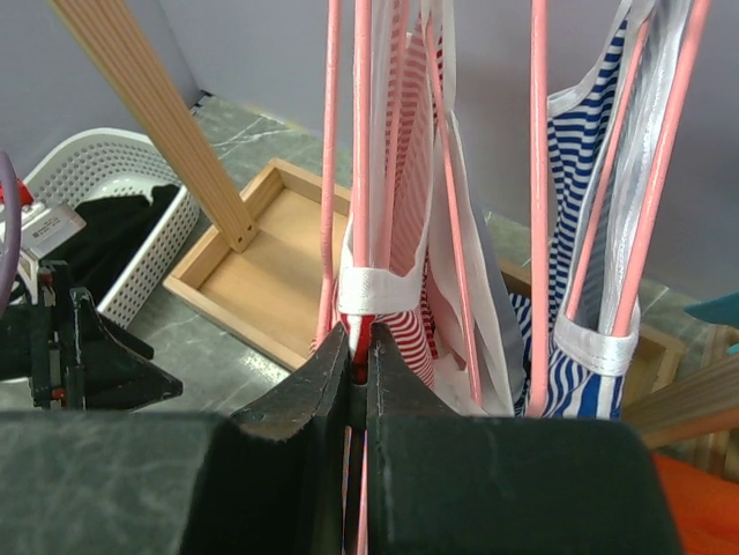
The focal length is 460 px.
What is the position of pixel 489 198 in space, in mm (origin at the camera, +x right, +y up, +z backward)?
(153, 106, -625)

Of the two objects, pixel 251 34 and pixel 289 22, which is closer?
pixel 289 22

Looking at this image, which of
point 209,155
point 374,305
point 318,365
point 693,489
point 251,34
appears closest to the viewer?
point 318,365

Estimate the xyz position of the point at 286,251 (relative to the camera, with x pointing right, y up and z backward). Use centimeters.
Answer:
(-12.7, 3.3, -63.4)

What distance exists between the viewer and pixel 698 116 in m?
0.395

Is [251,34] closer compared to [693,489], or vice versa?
[693,489]

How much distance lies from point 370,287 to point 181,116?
16.07 inches

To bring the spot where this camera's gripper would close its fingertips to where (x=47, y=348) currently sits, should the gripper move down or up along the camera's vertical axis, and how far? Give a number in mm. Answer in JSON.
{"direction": "down", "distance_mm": 34}

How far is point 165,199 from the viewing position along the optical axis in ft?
2.115

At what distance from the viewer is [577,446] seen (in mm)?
32

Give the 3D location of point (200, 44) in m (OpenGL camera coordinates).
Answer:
(-0.288, 0.372, -0.727)

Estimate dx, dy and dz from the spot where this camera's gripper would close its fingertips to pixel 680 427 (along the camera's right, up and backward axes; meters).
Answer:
(0.227, -0.093, -0.180)

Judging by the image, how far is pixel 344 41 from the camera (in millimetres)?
551

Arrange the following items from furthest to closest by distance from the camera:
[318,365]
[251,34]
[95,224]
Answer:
[251,34] → [95,224] → [318,365]

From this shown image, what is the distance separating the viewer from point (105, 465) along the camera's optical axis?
32mm

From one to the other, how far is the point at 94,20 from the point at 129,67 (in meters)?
0.044

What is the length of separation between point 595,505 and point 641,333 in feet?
1.778

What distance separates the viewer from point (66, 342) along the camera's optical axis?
1.048 ft

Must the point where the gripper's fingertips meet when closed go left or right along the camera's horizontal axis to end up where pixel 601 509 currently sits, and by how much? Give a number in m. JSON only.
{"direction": "right", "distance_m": 0.020}

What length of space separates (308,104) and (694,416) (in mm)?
617

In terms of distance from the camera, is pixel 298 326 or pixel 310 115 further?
pixel 310 115

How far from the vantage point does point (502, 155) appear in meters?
0.556

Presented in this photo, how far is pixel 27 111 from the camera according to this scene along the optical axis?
618mm

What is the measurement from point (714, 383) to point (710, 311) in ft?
0.602

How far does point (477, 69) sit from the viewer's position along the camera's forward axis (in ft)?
1.580

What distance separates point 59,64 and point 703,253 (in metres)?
0.865

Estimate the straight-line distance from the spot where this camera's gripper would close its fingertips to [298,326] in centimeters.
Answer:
44.5
